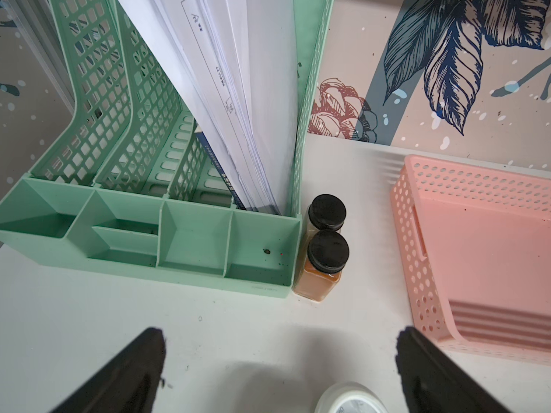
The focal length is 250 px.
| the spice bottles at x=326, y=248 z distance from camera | 10 inches |
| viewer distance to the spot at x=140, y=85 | 14 inches |
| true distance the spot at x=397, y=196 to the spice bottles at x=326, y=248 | 9 inches |
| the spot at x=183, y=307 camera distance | 13 inches |
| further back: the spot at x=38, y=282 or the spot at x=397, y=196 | the spot at x=397, y=196 |
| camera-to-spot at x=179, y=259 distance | 13 inches |
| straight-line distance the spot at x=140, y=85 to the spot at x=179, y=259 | 9 inches |
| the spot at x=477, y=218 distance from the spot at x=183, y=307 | 20 inches |
